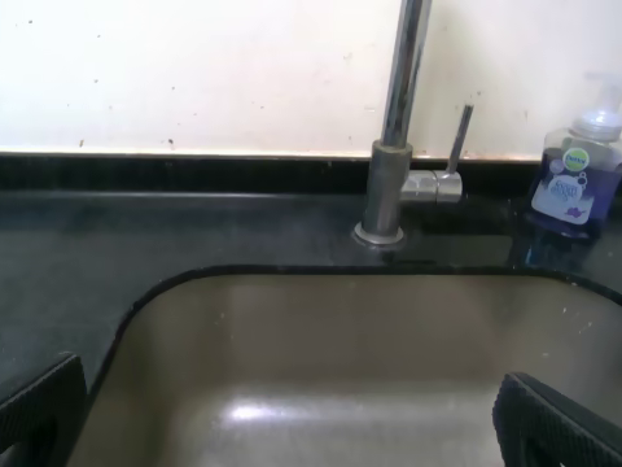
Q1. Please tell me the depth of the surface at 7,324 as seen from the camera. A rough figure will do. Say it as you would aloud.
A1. three hundred nine millimetres

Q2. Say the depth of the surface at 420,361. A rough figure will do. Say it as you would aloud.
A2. four hundred fifty-five millimetres

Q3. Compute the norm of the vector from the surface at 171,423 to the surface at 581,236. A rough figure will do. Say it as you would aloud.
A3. four hundred sixty-six millimetres

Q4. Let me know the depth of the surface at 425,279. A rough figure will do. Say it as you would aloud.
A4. four hundred eleven millimetres

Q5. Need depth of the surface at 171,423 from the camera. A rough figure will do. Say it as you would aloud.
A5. three hundred ninety-eight millimetres

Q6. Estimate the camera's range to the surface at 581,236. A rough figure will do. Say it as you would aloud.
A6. four hundred seventy millimetres

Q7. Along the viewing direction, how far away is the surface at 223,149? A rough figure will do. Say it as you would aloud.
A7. four hundred ninety-three millimetres

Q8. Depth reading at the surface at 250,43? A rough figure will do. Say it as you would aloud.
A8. four hundred thirty-nine millimetres

